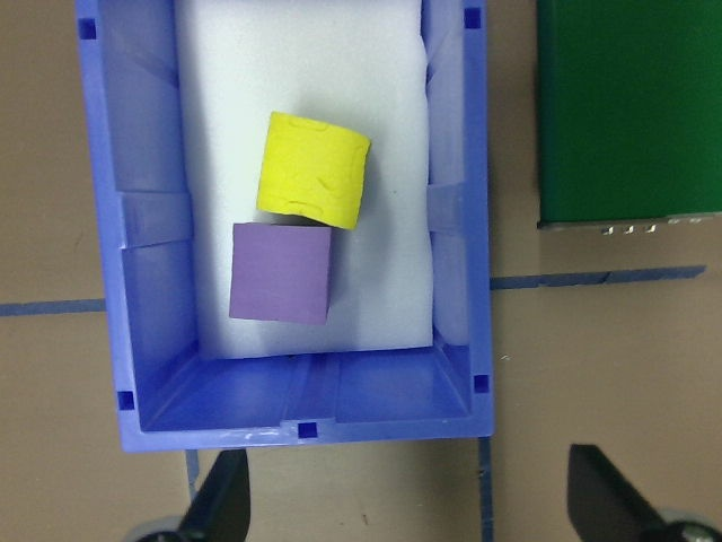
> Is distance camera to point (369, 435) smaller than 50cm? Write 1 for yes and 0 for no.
1
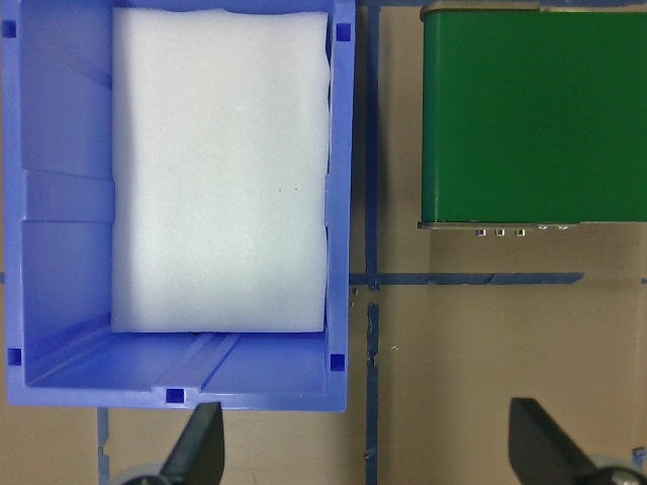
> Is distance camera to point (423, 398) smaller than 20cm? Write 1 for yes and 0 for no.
0
